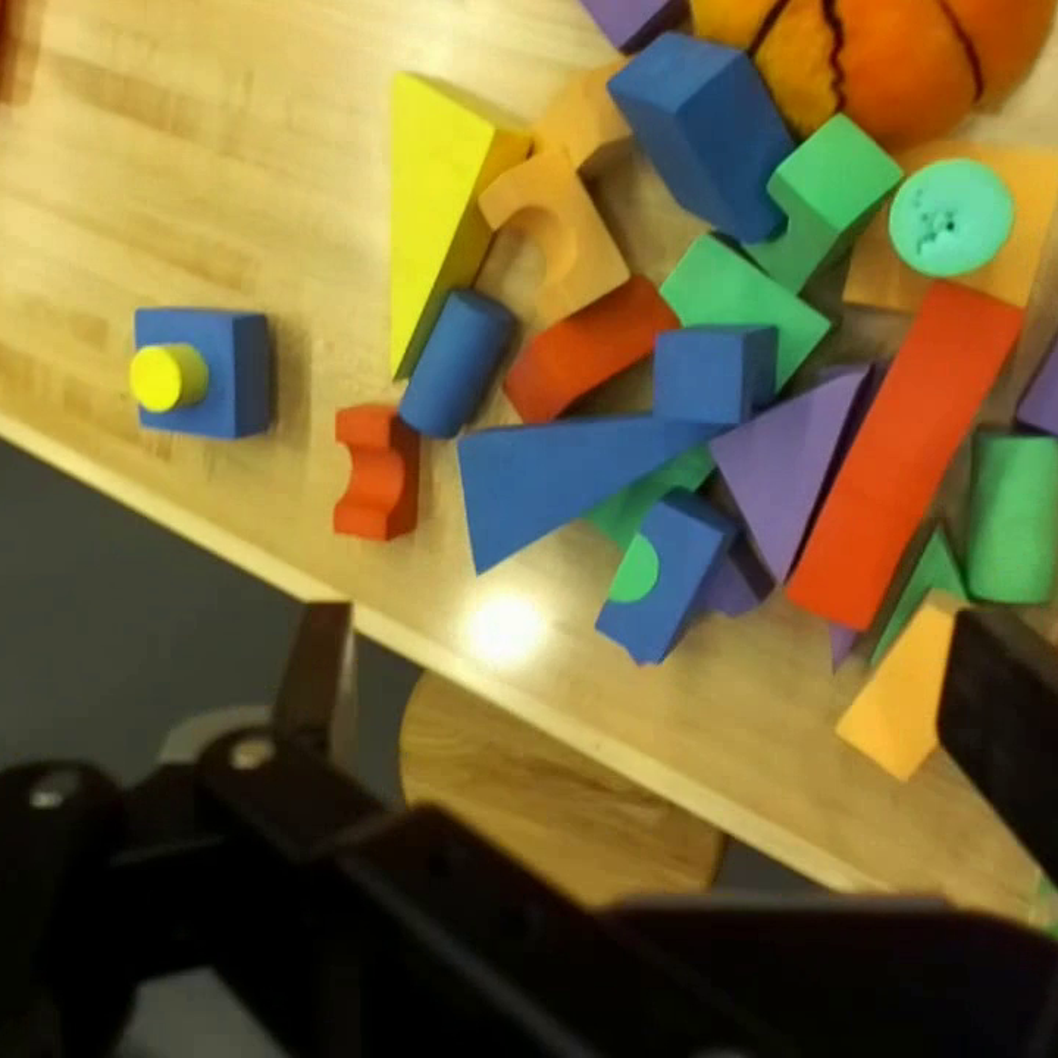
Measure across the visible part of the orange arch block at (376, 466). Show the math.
Real size ≈ 8.0 cm
Opposite edges: (375, 539), (377, 404)
Size in pixels = √((377 − 375)² + (539 − 404)²) = 135 px
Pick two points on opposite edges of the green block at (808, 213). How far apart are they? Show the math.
Real size ≈ 7.4 cm
Opposite edges: (760, 266), (875, 142)
Size in pixels = √((875 − 760)² + (266 − 142)²) = 169 px
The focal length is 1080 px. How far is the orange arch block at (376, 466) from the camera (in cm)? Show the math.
Depth = focal length × real size ÷ size in pixels = 1080 × 8.0 ÷ 135 = 64.0 cm
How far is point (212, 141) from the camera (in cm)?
67.2
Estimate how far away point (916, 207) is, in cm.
36.1
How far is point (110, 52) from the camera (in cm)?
69.3
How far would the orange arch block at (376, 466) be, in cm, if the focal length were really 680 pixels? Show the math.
Depth = focal length × real size ÷ size in pixels = 680 × 8.0 ÷ 135 = 40.3 cm
